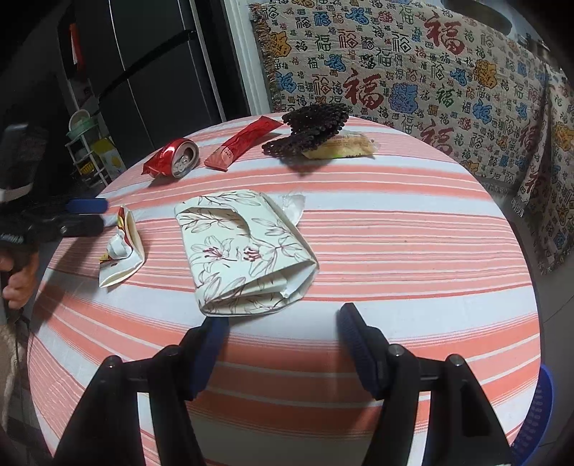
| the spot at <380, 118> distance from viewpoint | 541 mm. |
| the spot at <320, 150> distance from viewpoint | 237 mm. |
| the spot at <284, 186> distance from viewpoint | 220 mm. |
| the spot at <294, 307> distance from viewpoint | 133 mm. |
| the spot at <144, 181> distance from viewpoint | 305 mm. |
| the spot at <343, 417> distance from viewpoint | 85 mm. |
